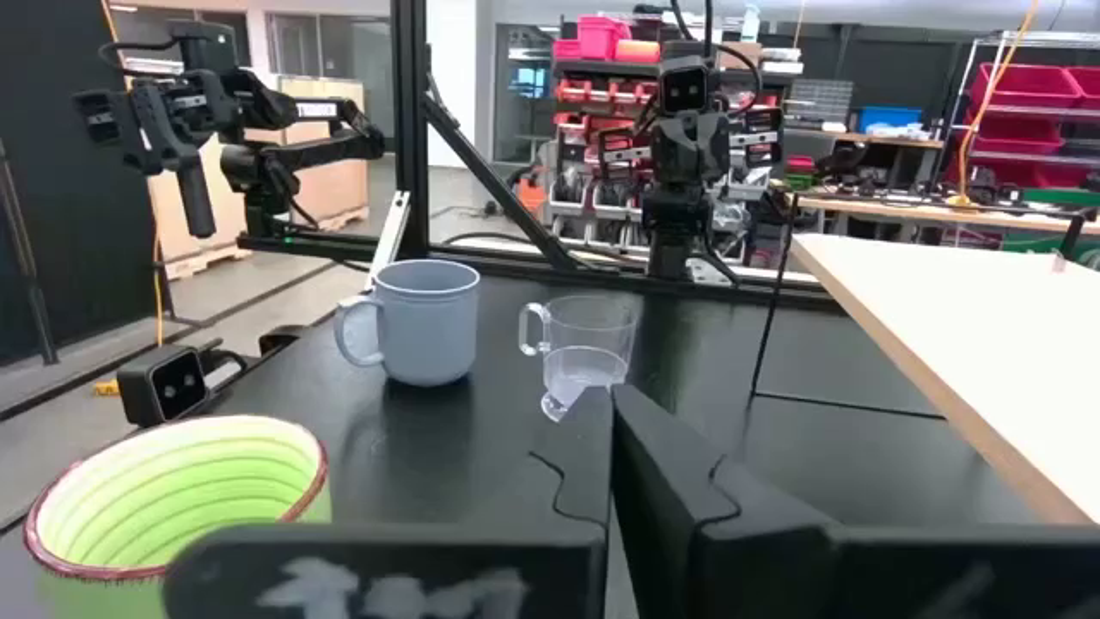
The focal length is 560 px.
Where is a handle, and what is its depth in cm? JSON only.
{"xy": [356, 303], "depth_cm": 45.7}
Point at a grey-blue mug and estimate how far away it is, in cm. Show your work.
Pixel: (421, 300)
Opposite edges: (336, 319), (475, 325)
Size in the image = sqrt((475 - 336)^2 + (325 - 319)^2) = 139 px
True size: about 11.3 cm
Distance = focal length * true size / size in the image = 560 * 11.3 / 139 = 45.5 cm
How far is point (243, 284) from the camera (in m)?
3.278
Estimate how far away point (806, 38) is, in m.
3.659
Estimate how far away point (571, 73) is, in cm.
235.1
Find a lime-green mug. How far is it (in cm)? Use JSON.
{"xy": [208, 473], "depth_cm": 22.6}
